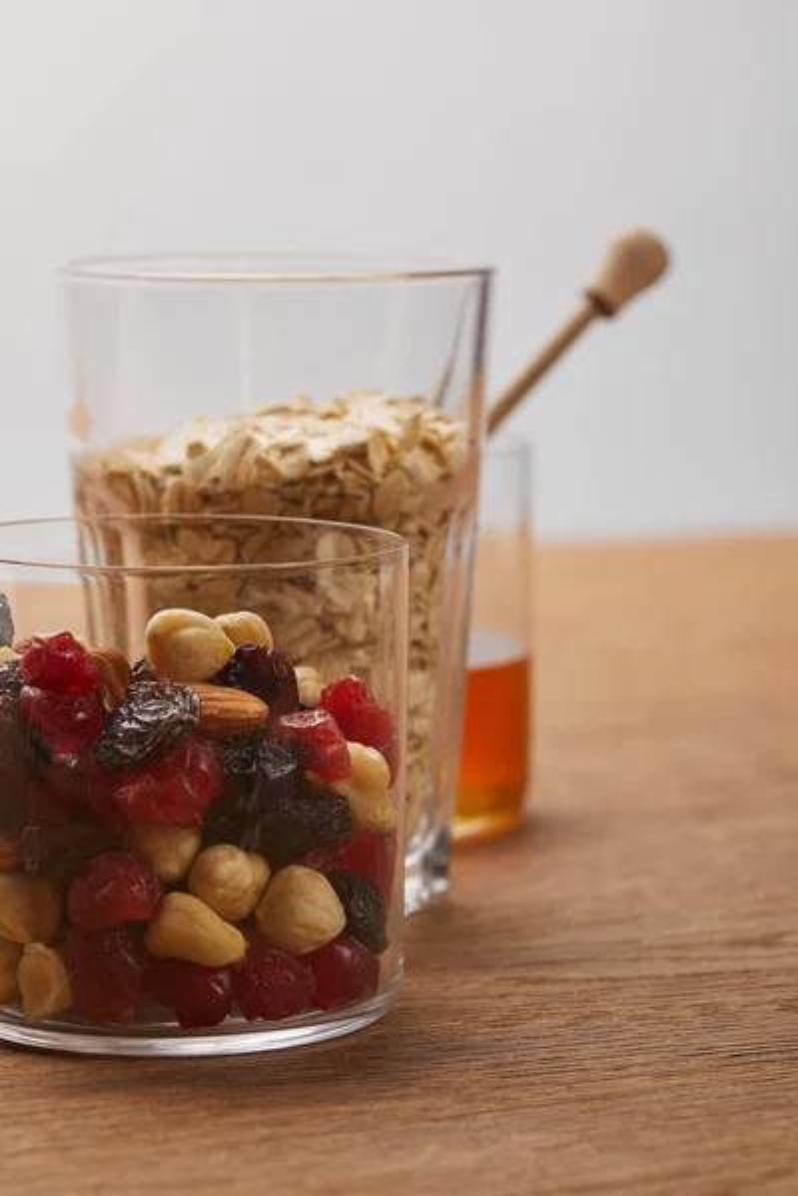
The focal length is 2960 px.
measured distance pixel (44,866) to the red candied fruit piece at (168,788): 3.0 centimetres
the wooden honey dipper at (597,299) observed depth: 70.8 centimetres
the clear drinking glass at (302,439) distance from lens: 60.7 centimetres
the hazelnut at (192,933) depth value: 52.3 centimetres
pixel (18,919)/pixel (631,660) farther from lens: pixel (631,660)
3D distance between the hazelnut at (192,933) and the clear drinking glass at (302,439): 12.6 centimetres
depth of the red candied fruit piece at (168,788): 51.9 centimetres
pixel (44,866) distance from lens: 53.1 centimetres
